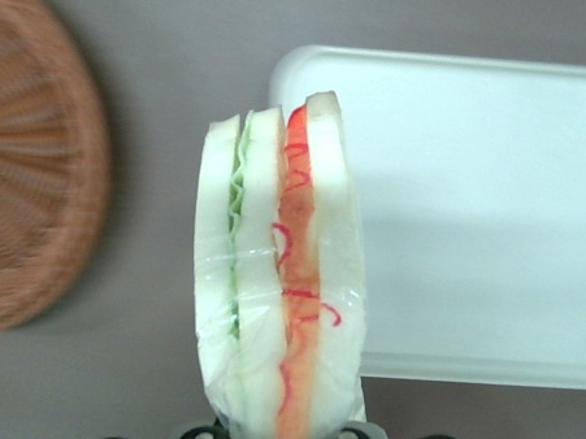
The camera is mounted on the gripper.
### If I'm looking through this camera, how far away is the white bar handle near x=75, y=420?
not in view

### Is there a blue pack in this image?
no

### Please tell me the depth of the sandwich near x=280, y=347 as seen from the camera.
12.2 cm

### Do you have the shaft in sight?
no

